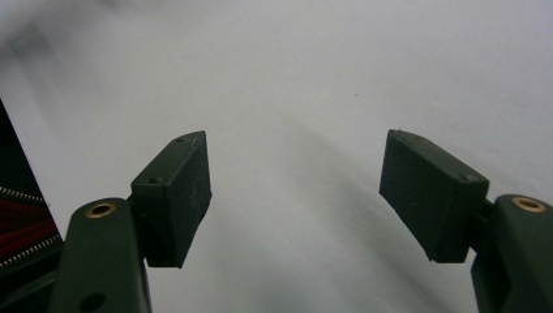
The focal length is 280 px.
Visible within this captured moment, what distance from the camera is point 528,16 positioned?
0.149 m

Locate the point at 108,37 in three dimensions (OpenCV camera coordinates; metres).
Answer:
(-0.163, -0.116, 0.275)

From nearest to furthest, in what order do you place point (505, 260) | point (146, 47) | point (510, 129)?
point (505, 260)
point (510, 129)
point (146, 47)

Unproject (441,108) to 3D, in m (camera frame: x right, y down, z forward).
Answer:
(0.083, -0.024, 0.142)

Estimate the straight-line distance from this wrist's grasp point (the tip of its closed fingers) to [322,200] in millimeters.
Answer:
36

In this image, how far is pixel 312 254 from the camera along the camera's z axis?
0.132 metres

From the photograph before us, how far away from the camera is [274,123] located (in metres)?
0.171

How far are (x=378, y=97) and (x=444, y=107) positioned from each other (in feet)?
0.106

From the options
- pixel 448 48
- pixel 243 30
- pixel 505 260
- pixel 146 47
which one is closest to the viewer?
pixel 505 260

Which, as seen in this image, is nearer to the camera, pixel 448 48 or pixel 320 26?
pixel 448 48

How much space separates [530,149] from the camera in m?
0.122

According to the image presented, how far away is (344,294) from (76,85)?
0.281m

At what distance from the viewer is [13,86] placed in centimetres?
29.2

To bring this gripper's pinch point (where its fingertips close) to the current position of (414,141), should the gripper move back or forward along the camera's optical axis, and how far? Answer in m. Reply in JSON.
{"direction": "back", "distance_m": 0.023}

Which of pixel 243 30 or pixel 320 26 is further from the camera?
pixel 243 30

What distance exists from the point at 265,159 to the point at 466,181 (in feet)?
0.354

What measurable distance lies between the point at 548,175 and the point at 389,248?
0.071m

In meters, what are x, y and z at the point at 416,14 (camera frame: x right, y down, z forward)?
(0.086, -0.086, 0.172)

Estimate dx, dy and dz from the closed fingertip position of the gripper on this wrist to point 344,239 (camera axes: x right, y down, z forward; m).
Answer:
(0.023, 0.032, 0.018)

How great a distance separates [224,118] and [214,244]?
3.14 inches

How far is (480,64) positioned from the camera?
0.146m

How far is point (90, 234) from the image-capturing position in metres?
0.061

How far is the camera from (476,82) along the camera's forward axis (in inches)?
5.60

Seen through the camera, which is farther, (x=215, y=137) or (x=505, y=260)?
(x=215, y=137)

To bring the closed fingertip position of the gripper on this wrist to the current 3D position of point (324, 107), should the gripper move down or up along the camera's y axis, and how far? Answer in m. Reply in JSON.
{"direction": "up", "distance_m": 0.035}

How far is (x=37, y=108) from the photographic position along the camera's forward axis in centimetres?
26.2

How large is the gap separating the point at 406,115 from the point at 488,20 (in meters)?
0.074
